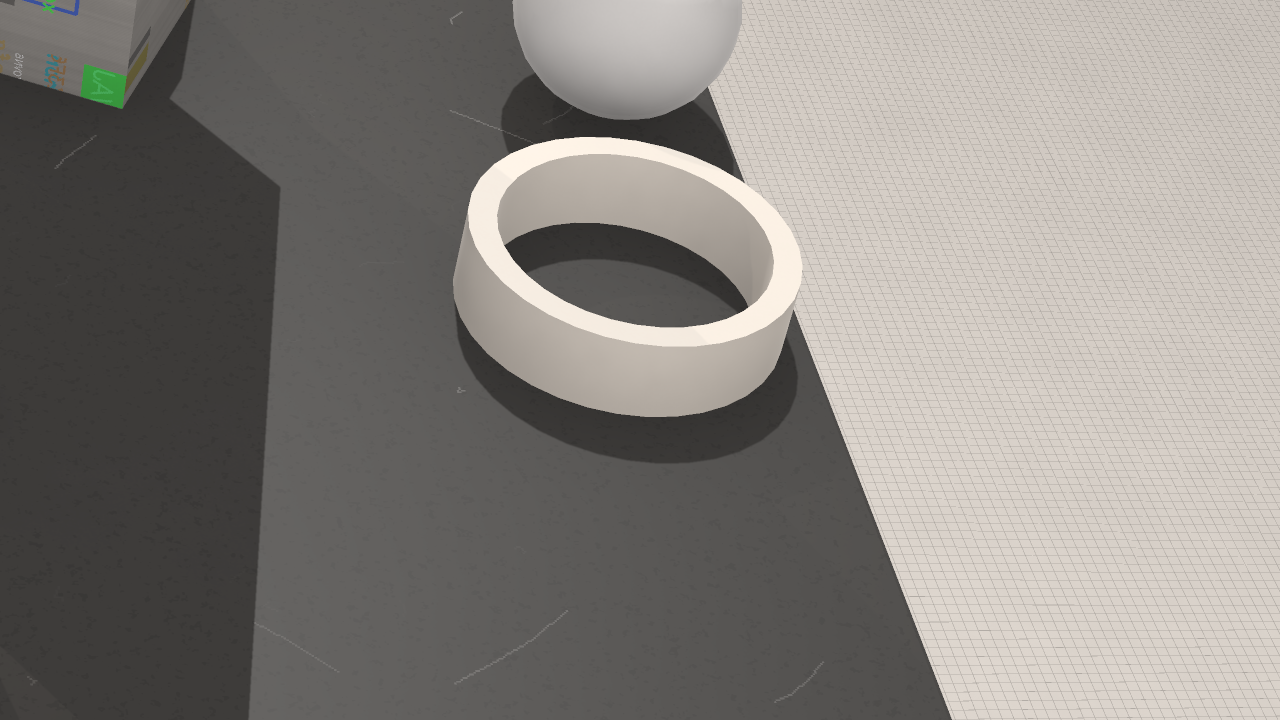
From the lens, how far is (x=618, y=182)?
0.95 metres

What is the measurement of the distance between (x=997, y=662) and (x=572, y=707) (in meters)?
1.46

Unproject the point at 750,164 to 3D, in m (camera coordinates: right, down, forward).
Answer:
(0.085, -0.150, 2.628)

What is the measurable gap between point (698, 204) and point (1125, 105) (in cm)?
190.1

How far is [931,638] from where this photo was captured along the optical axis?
2.24 meters

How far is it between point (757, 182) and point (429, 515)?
1775mm

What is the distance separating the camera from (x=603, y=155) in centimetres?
94.6

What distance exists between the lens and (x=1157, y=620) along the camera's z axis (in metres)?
2.30

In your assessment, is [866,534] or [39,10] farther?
[39,10]

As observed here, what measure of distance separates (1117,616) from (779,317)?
1435 mm

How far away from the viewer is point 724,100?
8.826 ft

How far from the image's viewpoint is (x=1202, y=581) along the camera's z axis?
2.35 m

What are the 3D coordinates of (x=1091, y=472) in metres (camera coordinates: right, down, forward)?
(0.319, 0.080, 2.415)

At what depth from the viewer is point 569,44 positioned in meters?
0.96

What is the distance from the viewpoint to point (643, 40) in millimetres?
960

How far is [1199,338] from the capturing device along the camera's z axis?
2.57m

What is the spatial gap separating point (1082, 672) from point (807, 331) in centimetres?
36.4

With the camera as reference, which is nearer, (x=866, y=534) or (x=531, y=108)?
(x=866, y=534)

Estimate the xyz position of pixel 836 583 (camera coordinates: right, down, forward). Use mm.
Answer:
(50, 56, 861)

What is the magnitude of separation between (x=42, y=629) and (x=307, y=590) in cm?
6.6

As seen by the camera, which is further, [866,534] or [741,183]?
[741,183]
